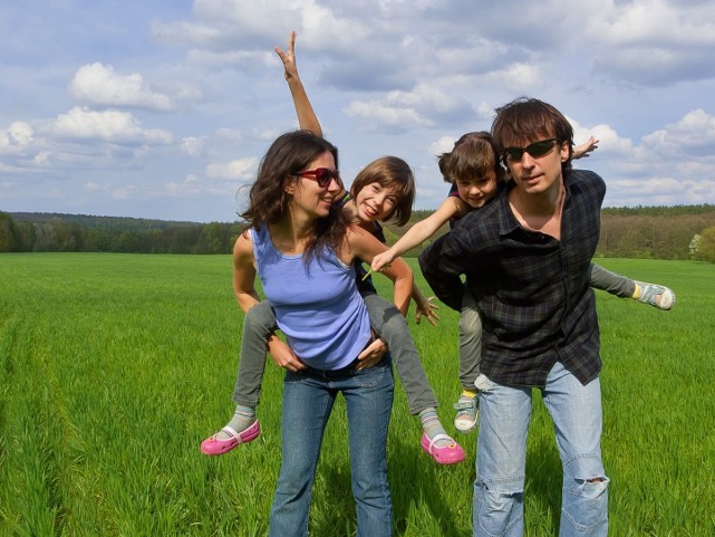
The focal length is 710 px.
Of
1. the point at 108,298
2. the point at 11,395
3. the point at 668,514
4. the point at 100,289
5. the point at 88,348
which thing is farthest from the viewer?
the point at 100,289

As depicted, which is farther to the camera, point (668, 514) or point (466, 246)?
point (668, 514)

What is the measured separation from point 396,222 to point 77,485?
2810 millimetres

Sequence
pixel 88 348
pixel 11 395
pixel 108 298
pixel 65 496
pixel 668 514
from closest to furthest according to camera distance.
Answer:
pixel 668 514, pixel 65 496, pixel 11 395, pixel 88 348, pixel 108 298

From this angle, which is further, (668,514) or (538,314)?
(668,514)

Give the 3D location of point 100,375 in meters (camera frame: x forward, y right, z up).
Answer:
(8.52, -3.03, -1.27)

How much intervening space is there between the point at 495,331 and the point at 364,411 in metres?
0.69

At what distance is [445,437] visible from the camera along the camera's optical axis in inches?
118

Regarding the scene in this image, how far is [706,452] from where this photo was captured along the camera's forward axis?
4.97m

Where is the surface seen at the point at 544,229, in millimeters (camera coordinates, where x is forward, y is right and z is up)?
(2990, 803, 167)

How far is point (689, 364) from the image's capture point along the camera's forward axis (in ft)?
31.7

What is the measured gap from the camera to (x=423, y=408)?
3.16m

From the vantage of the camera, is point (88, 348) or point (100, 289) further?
point (100, 289)

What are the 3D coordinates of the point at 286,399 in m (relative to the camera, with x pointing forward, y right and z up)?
(3.27, -0.33, -0.60)

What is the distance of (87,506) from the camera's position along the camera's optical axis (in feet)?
14.1

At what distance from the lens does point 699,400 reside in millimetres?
7045

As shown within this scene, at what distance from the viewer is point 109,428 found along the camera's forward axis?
218 inches

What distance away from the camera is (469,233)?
2.99 m

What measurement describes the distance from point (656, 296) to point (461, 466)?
76.7 inches

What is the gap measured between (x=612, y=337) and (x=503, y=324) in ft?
37.3

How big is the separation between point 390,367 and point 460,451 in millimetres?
569

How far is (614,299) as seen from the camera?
27.0 m

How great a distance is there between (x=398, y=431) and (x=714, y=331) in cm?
1182
